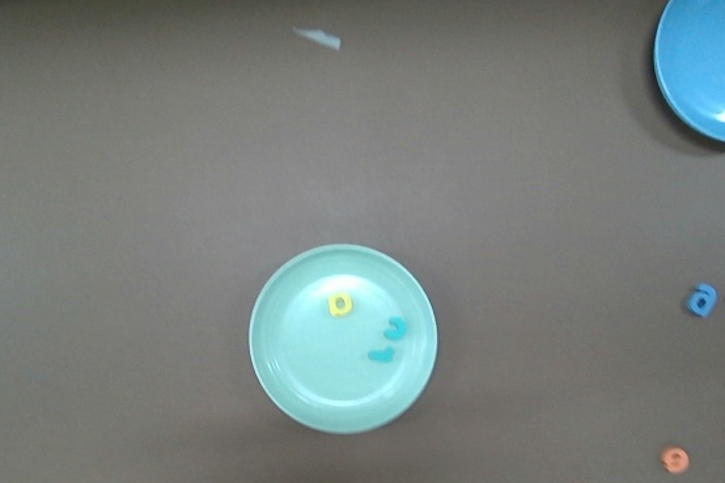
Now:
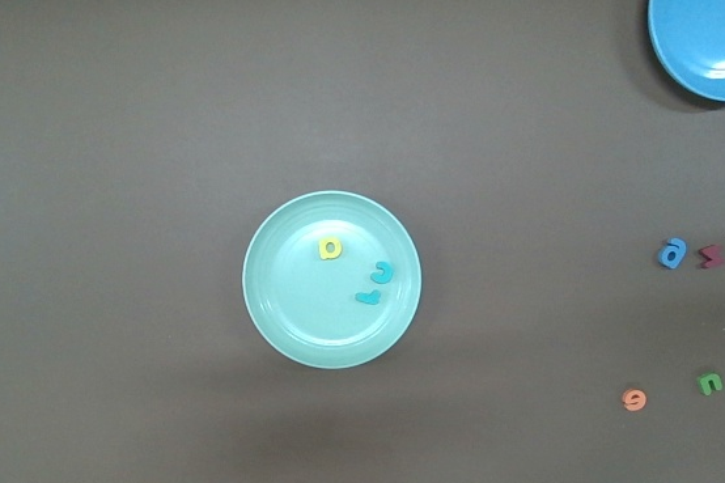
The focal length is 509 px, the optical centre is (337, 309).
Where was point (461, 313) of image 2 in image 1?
[480, 369]
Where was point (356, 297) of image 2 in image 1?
[369, 355]
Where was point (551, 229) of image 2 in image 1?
[571, 279]
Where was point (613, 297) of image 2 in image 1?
[642, 349]
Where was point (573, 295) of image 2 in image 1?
[600, 347]
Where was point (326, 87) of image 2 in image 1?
[332, 142]
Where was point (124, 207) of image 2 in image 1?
[128, 267]
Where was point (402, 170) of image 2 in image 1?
[412, 223]
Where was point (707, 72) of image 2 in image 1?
[718, 116]
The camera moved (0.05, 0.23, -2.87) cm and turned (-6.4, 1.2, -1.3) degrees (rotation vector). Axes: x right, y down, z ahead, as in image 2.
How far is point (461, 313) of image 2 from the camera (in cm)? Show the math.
Same point in image 1: (480, 369)
Lens distortion: small
With the camera's turn undone = (480, 369) rotated by (6.4, -1.2, 1.3) degrees = (467, 315)
Shift in x = 467 − 461 = 6 px, too small to triangulate
Depth ≈ 59.6 cm
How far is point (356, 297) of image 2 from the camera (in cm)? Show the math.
Same point in image 1: (369, 355)
Lens distortion: small
With the camera's turn undone = (369, 355) rotated by (6.4, -1.2, 1.3) degrees = (358, 299)
Shift in x = 358 − 356 = 2 px, too small to triangulate
Depth ≈ 58.2 cm
